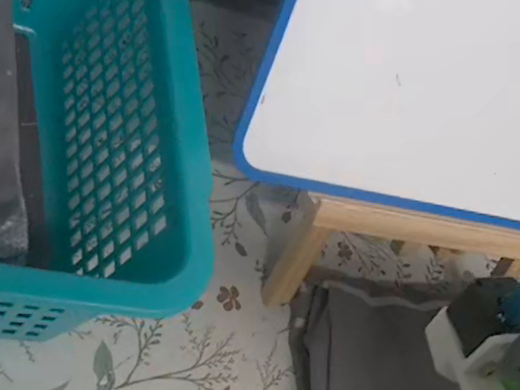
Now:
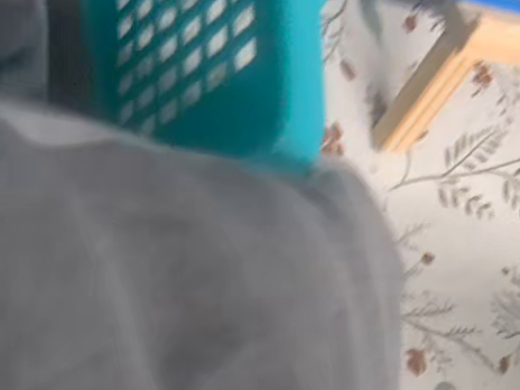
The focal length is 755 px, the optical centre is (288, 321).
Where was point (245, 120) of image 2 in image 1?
[160, 265]
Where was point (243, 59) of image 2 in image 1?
[158, 228]
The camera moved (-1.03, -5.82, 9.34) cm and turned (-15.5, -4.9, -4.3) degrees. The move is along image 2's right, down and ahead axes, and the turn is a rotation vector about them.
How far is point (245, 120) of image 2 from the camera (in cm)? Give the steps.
In image 1: (160, 265)
Lens distortion: small, but non-square pixels can throw off triangulation
Depth by eye ≈ 21.0 cm
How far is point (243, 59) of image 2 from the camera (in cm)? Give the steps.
In image 1: (158, 228)
Lens distortion: small, but non-square pixels can throw off triangulation
Depth by eye ≈ 22.0 cm
